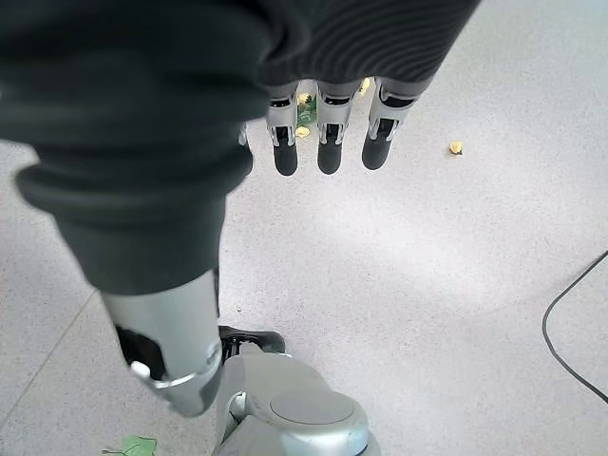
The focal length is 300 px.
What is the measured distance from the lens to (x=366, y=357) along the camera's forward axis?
0.535m

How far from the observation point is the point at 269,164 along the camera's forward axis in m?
0.624

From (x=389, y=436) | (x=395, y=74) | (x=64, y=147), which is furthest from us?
(x=389, y=436)

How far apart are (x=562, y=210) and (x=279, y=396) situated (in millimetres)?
692

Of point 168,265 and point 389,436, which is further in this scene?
point 389,436

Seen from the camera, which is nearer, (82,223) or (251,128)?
(82,223)

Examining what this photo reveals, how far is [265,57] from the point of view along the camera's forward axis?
6.0 cm

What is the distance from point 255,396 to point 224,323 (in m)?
0.305

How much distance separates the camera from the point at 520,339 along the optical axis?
1.798 ft

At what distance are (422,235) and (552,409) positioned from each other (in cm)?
37.2

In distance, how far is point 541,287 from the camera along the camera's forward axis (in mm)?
571

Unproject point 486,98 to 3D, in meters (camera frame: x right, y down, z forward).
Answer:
(0.435, -0.318, 0.664)

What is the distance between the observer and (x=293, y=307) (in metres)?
0.554

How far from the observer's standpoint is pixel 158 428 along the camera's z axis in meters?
0.503

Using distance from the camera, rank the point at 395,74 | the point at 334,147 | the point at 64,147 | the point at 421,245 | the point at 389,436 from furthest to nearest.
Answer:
the point at 421,245
the point at 389,436
the point at 334,147
the point at 395,74
the point at 64,147

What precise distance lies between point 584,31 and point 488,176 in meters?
0.501

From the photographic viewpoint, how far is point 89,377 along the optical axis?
519mm

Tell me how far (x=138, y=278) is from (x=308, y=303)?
1.675 feet

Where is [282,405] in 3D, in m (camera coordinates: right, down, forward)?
(-0.006, 0.129, 0.238)

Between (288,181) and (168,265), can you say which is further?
(288,181)

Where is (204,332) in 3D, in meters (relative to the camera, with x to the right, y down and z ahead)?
(-0.021, 0.023, 0.076)

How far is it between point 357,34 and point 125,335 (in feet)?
0.289

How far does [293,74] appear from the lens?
82 mm
